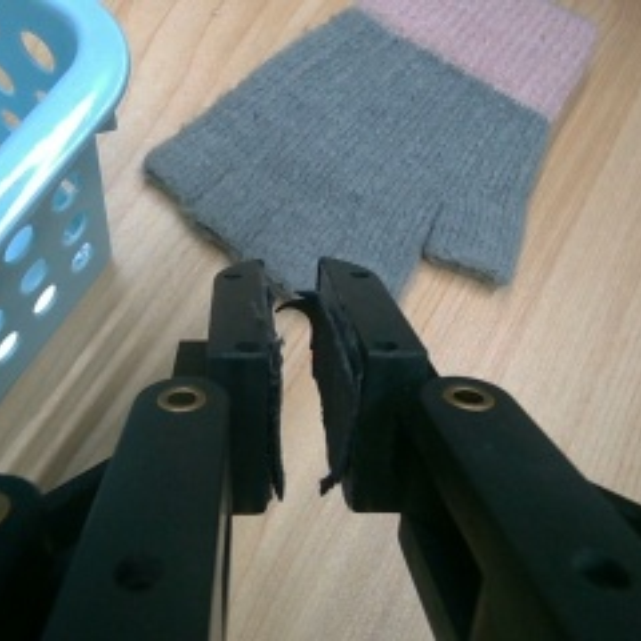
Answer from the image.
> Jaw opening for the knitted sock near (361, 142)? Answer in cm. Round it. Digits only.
11
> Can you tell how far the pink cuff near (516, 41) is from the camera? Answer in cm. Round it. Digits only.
20
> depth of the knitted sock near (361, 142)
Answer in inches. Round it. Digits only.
7
